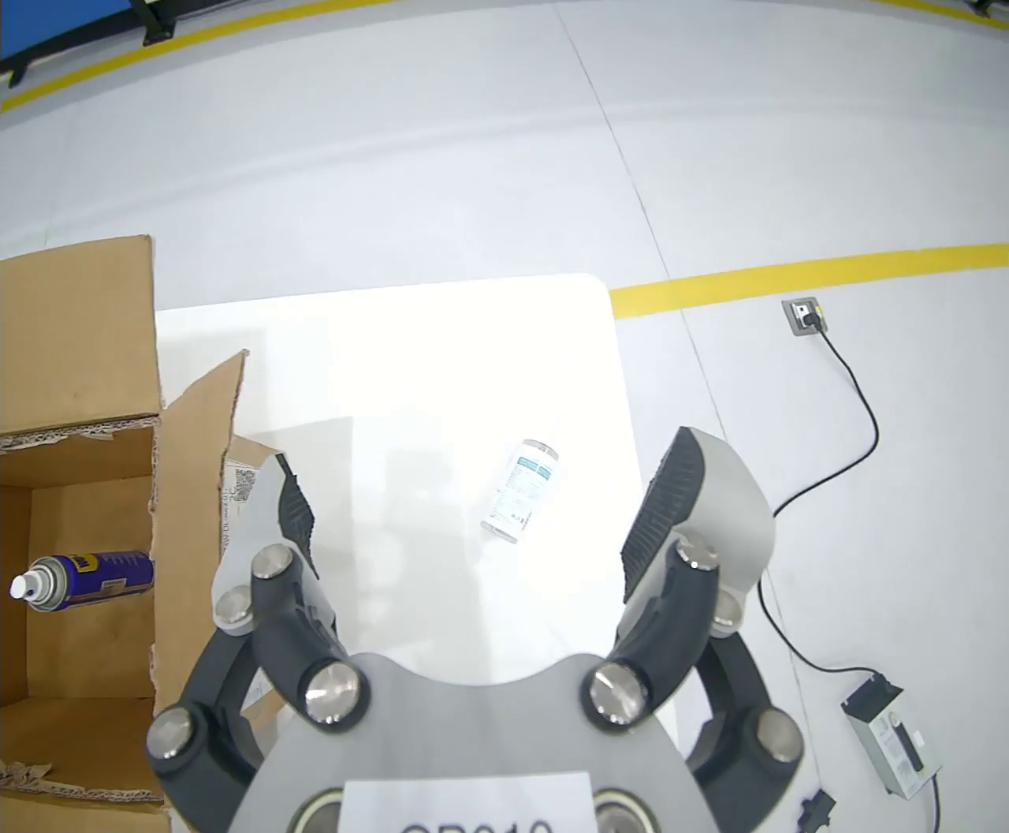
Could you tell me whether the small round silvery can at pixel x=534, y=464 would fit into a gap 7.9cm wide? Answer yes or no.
Yes.
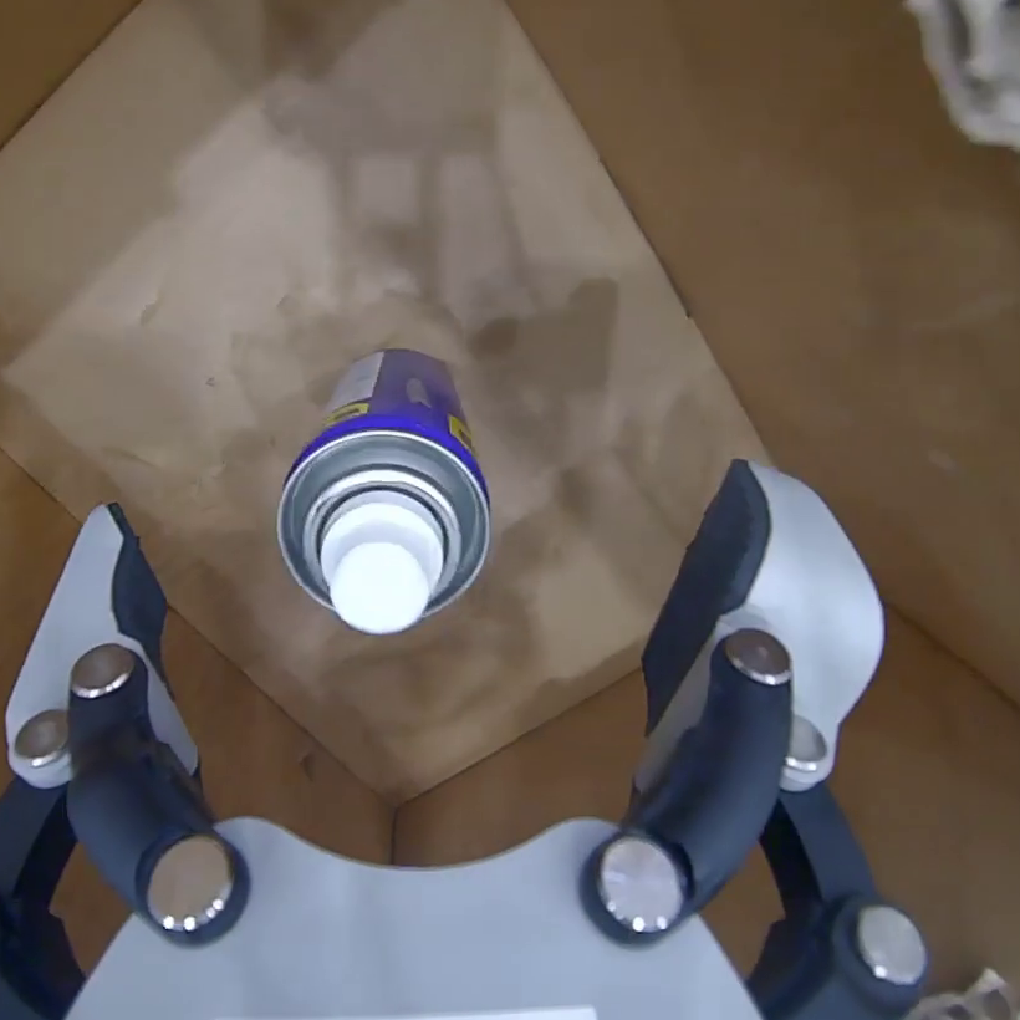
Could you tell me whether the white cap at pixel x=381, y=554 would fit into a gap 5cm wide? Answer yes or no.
Yes.
